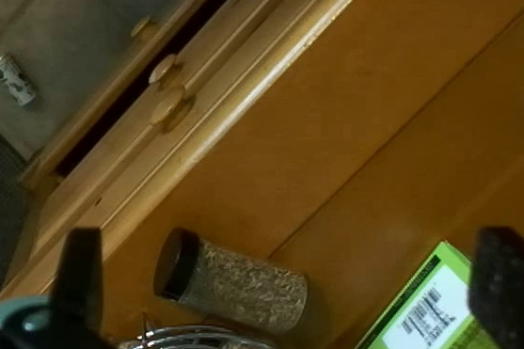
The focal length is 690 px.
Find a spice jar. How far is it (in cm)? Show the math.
Pixel: (228, 285)
Edge pixels: (219, 316), (242, 255)
Span in pixels = √((242 − 219)² + (316 − 255)²) = 65 px
Actual span ≈ 4.1 cm
Distance from the camera = focal length × actual span / span in pixels = 690 × 4.1 / 65 = 43.5 cm
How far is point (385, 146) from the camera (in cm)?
43.3
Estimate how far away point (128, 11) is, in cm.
129.2
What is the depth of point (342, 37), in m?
0.408
